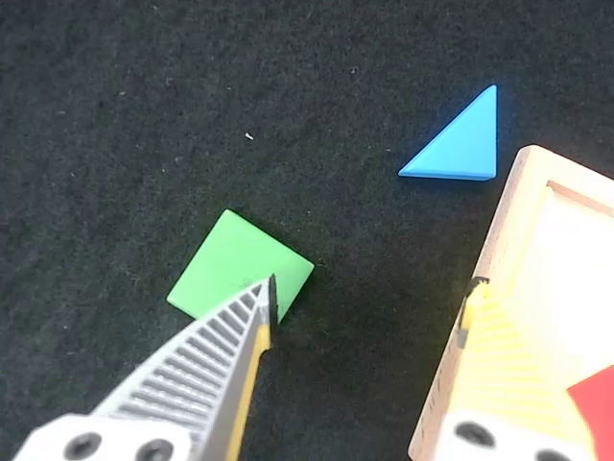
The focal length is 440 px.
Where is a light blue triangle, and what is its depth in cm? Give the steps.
Position in the image: (461, 153)
Edges: (445, 128), (491, 177)
Span in pixels = sqrt((491 - 445)**2 + (177 - 128)**2) = 67 px
True span ~ 2.4 cm
Depth = focal length * true span / span in pixels = 440 * 2.4 / 67 = 15.8 cm
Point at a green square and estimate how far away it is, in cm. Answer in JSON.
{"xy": [237, 254], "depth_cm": 14.4}
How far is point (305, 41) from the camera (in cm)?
16.1
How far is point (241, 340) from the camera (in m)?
0.101
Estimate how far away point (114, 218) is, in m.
0.148
